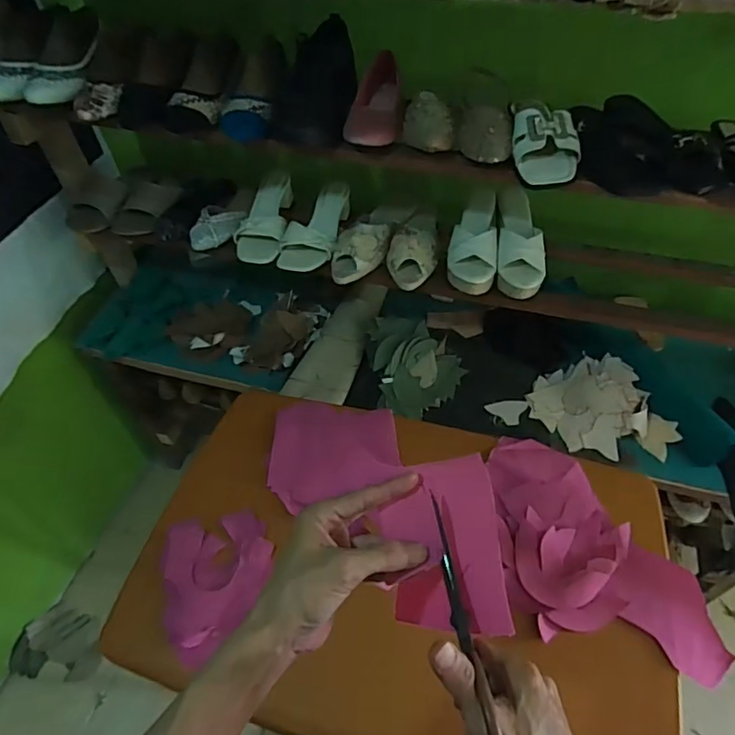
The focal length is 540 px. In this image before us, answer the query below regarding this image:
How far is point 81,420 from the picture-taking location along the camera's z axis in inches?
54.05

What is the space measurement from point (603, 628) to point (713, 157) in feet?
2.180

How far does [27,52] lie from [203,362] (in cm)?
63.0

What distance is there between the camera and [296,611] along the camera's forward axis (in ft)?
1.206

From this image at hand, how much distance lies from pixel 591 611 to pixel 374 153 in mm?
703

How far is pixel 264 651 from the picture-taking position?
14.34 inches

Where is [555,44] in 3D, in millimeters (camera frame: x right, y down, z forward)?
(351, -605, 987)

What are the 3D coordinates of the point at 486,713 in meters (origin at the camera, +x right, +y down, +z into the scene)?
(0.073, 0.214, 0.333)

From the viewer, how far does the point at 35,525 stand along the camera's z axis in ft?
4.345

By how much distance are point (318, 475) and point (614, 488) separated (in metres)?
0.463

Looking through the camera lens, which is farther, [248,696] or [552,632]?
[552,632]

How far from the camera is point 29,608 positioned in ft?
4.493

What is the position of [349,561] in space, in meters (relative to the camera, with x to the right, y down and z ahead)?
(-0.012, 0.138, 0.384)

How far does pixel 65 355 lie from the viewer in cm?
126.6

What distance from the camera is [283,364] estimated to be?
3.727ft

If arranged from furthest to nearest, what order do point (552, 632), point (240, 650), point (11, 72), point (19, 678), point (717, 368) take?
point (19, 678) > point (717, 368) > point (11, 72) > point (552, 632) > point (240, 650)

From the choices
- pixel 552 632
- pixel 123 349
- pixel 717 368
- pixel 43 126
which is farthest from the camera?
pixel 123 349

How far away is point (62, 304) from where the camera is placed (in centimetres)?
123.7

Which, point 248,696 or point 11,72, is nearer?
point 248,696

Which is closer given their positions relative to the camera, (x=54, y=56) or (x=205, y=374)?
(x=54, y=56)

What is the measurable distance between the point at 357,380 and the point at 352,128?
1.598 feet

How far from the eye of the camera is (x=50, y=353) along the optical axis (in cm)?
122.7

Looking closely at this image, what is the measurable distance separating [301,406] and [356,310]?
0.291 meters
